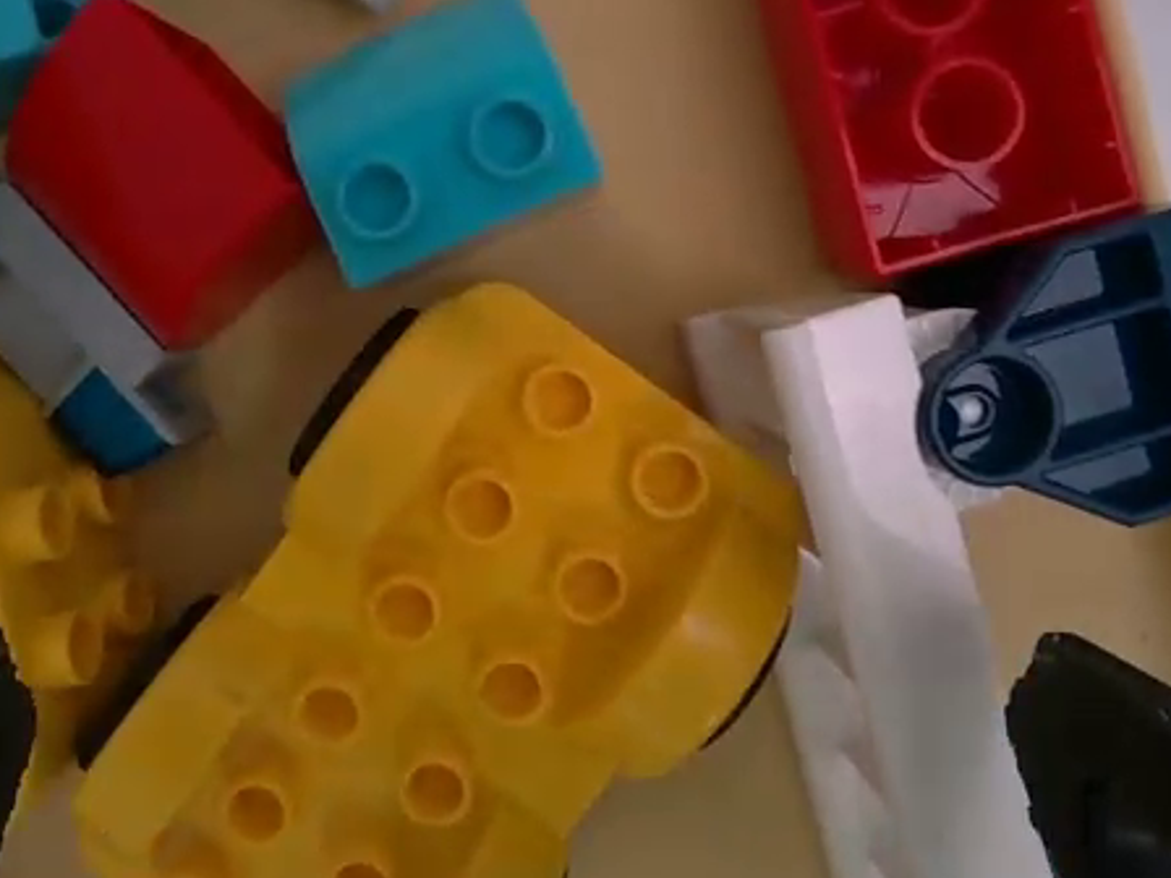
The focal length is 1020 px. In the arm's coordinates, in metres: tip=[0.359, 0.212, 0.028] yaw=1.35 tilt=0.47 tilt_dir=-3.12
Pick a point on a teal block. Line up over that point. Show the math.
Teal block: at (443, 134)
Spot straight below the gripper: (546, 598)
Gap right in the image ≈ -0.011 m
Gap up in the image ≈ 0.055 m
Image right, in the arm's axes = (cos(yaw), sin(yaw)) = (cos(1.35), sin(1.35)) = (0.219, 0.976)
Image up, in the arm's axes = (-sin(yaw), cos(yaw)) = (-0.976, 0.219)
Move = gap right × image right + gap up × image up = -0.011 × (0.219, 0.976) + 0.055 × (-0.976, 0.219) = (-0.056, 0.001) m
New position = tip + move = (0.359, 0.212) + (-0.056, 0.001) = (0.303, 0.213) m
Length of the move = √((-0.056)² + 0.001²) = 0.056 m
Lined up before the move (within 0.02 m)? 0.056 ≥ 0.02, so no
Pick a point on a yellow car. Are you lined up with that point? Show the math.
Yellow car: at (466, 597)
Spot straight below the gripper: (546, 598)
Gap right in the image ≈ -0.010 m
Gap up in the image ≈ 0.000 m
Image right, in the arm's axes = (cos(yaw), sin(yaw)) = (cos(1.35), sin(1.35)) = (0.219, 0.976)
Image up, in the arm's axes = (-sin(yaw), cos(yaw)) = (-0.976, 0.219)
Move = gap right × image right + gap up × image up = -0.010 × (0.219, 0.976) + 0.000 × (-0.976, 0.219) = (-0.002, -0.010) m
New position = tip + move = (0.359, 0.212) + (-0.002, -0.010) = (0.357, 0.202) m
Length of the move = √((-0.002)² + (-0.010)²) = 0.010 m
Lined up (within 0.02 m)? 0.010 < 0.02, so yes
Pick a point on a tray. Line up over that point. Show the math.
Tray: at (659, 126)
Spot straight below the gripper: (546, 598)
Gap right in the image ≈ 0.014 m
Gap up in the image ≈ 0.061 m
Image right, in the arm's axes = (cos(yaw), sin(yaw)) = (cos(1.35), sin(1.35)) = (0.219, 0.976)
Image up, in the arm's axes = (-sin(yaw), cos(yaw)) = (-0.976, 0.219)
Move = gap right × image right + gap up × image up = 0.014 × (0.219, 0.976) + 0.061 × (-0.976, 0.219) = (-0.056, 0.027) m
New position = tip + move = (0.359, 0.212) + (-0.056, 0.027) = (0.303, 0.239) m
Length of the move = √((-0.056)² + 0.027²) = 0.062 m
Lined up before the move (within 0.02 m)? 0.062 ≥ 0.02, so no
